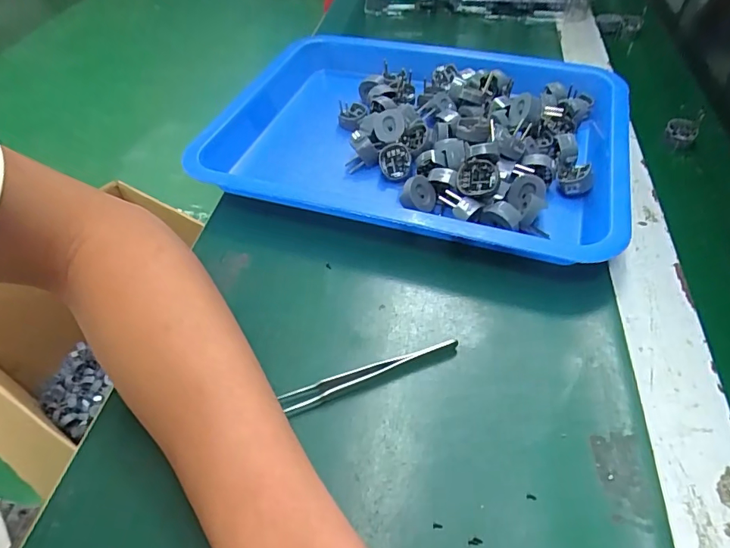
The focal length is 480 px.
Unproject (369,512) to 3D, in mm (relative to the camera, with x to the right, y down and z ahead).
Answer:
(2, 114, 229)

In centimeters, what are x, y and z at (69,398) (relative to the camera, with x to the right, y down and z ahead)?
(-56.2, 23.7, 90.9)

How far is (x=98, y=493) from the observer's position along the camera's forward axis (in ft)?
0.78

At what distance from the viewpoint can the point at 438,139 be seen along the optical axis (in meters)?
0.39

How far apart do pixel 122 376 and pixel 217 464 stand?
0.247 feet

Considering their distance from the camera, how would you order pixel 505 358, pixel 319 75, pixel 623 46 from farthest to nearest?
pixel 623 46 → pixel 319 75 → pixel 505 358

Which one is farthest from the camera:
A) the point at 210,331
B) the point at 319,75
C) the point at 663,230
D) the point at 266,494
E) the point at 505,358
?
the point at 319,75

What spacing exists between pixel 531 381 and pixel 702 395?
93mm

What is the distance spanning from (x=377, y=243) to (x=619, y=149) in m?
0.20

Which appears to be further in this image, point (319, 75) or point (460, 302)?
point (319, 75)

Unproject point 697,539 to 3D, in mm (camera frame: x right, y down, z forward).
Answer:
(151, 121, 218)

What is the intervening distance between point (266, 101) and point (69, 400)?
776 millimetres

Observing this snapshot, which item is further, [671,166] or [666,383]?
[671,166]

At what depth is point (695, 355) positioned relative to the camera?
0.919 ft

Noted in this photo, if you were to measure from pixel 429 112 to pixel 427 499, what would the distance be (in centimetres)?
32.3

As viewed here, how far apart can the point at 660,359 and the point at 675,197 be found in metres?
0.22

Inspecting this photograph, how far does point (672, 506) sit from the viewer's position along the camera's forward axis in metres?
0.23

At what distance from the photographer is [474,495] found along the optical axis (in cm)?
23.2

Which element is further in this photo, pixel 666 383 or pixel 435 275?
pixel 435 275

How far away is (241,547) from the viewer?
0.19m

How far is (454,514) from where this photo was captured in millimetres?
228

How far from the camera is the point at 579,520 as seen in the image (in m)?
0.22

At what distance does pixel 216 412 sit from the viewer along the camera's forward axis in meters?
0.22
